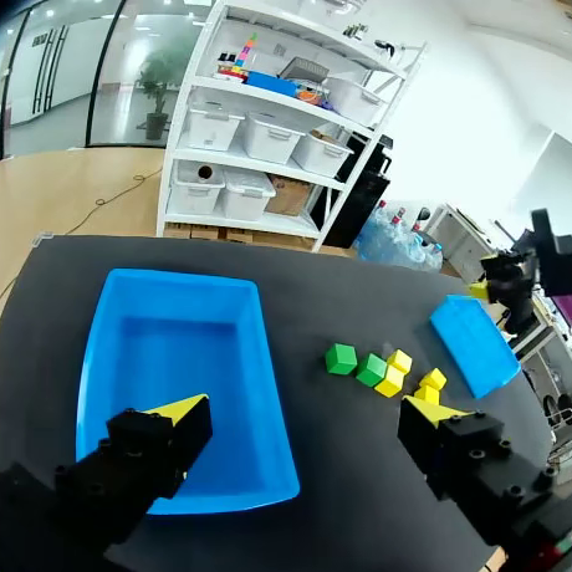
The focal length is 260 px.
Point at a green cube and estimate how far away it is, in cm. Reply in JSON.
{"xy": [371, 373], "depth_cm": 33.8}
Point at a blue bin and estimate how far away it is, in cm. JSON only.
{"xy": [484, 357], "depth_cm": 41.7}
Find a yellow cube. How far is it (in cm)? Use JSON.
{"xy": [401, 361], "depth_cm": 37.1}
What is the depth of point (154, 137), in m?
2.056
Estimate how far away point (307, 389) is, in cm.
31.2
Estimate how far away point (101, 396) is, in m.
0.173
